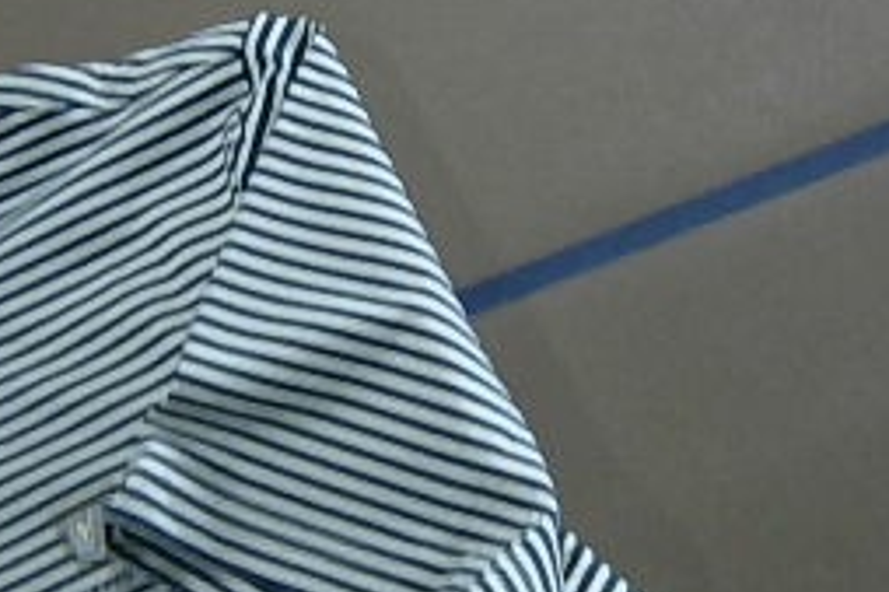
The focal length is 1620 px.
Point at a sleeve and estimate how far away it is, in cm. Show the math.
Position in the image: (341, 485)
Edges: (112, 516), (471, 334)
Span in pixels = √((471 - 112)² + (516 - 334)²) = 402 px
True span ≈ 11.6 cm
Depth = focal length · true span / span in pixels = 1620 · 11.6 / 402 = 46.7 cm
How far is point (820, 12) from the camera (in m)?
0.505
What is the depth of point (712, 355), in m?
0.471
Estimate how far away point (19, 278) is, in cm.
51.1
